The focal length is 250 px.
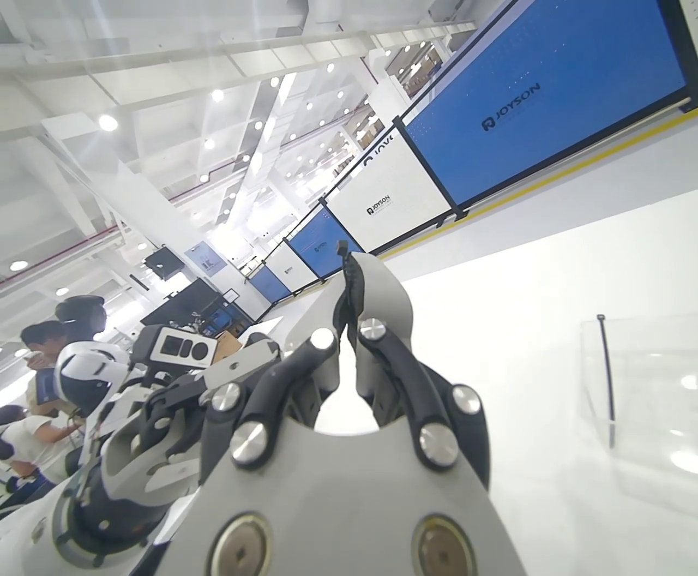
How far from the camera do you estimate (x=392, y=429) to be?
0.06 meters

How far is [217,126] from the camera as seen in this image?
12.824ft

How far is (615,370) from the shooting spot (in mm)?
214

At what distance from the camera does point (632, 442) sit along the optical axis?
175 mm

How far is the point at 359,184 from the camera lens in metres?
2.68

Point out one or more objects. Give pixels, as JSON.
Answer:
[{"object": "clear plastic box", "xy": [653, 436]}, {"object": "spare zip tie", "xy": [607, 370]}]

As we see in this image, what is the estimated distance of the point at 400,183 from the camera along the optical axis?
2434 millimetres

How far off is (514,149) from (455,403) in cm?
222.4

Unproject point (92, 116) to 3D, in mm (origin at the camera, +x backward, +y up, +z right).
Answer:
(-2387, 1513, -2722)

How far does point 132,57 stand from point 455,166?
3.45 m

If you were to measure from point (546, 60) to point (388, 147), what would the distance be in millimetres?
1211

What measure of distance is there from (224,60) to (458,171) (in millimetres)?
3321

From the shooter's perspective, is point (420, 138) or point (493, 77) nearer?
point (493, 77)

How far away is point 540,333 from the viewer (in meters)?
0.29

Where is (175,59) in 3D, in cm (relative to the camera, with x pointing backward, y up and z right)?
(-275.5, 238.9, -218.9)

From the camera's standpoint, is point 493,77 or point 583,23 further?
point 493,77

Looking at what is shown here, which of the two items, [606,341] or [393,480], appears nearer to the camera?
[393,480]

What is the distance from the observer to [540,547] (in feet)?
0.55
